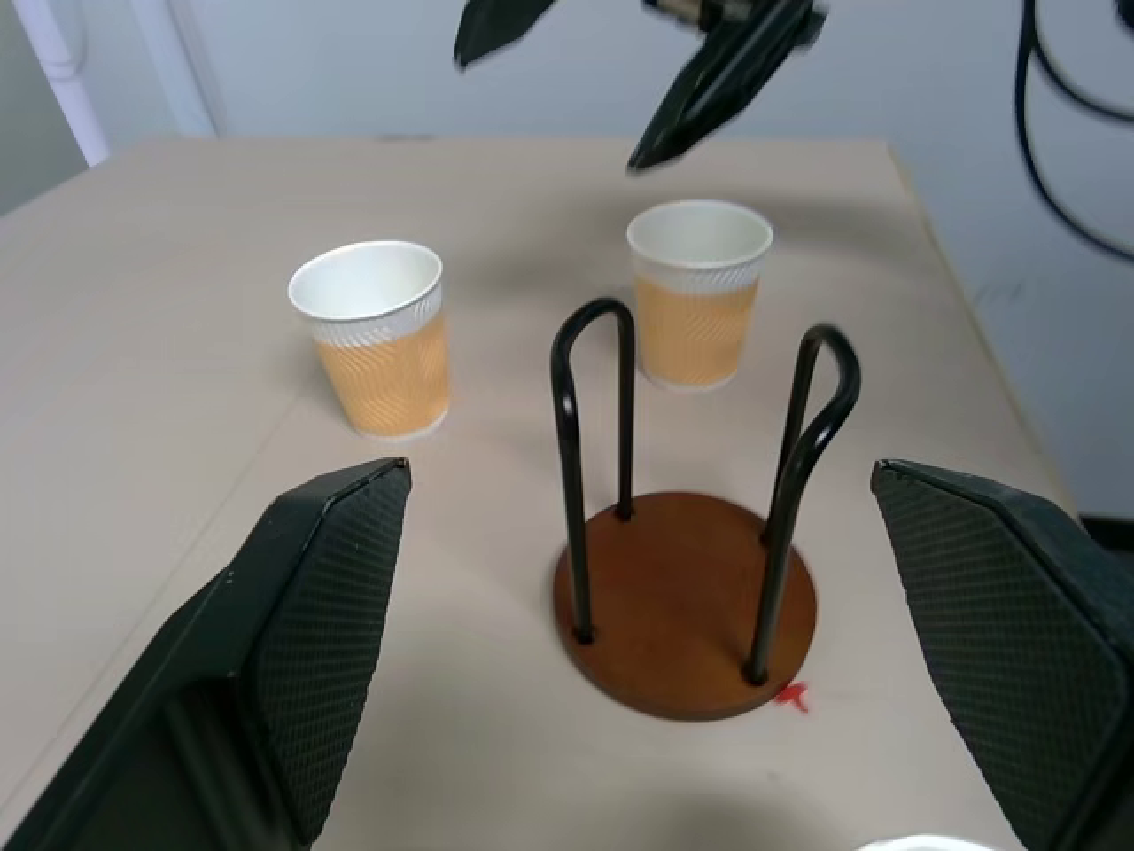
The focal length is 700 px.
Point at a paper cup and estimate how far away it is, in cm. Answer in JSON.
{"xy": [367, 296], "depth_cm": 38.3}
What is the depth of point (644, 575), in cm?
29.1
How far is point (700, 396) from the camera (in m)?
0.391
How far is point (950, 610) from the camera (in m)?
0.084
